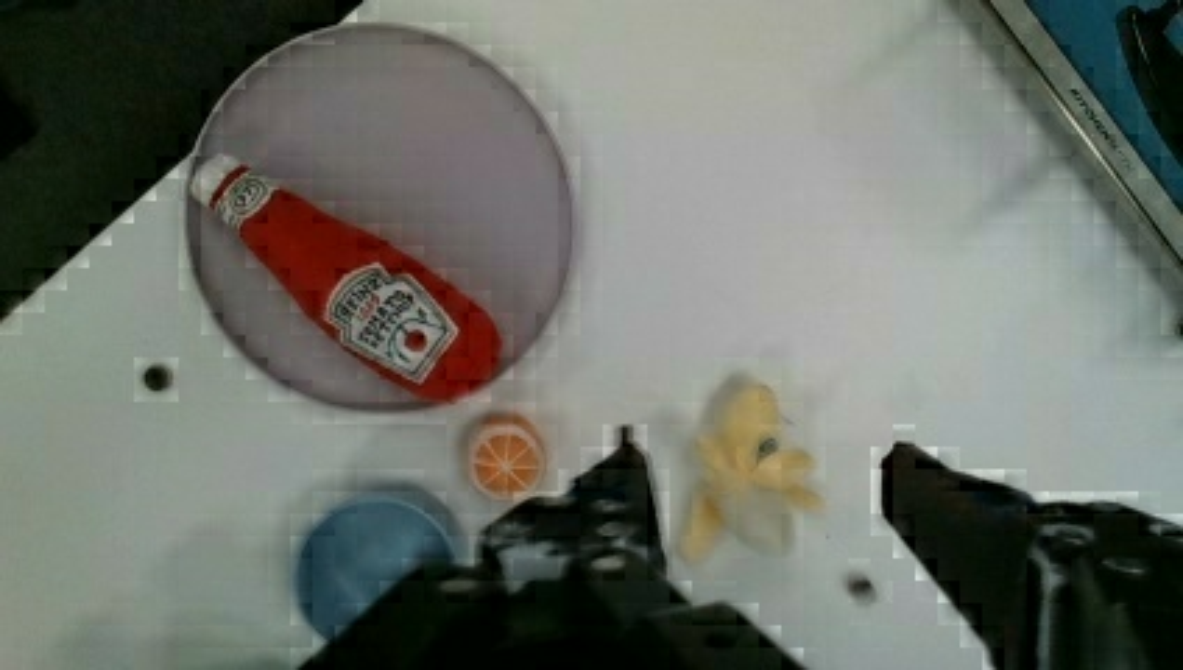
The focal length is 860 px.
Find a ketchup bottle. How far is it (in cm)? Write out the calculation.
Location: (397, 314)
Endpoints: (197, 176), (487, 379)
Apparent size = sqrt((487 - 197)^2 + (379 - 176)^2) = 354 px
Actual size: about 22.1 cm
Distance from the camera = focal length * actual size / apparent size = 860 * 22.1 / 354 = 53.7 cm
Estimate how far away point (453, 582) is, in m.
0.10
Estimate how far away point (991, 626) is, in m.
0.14
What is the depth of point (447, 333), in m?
0.52
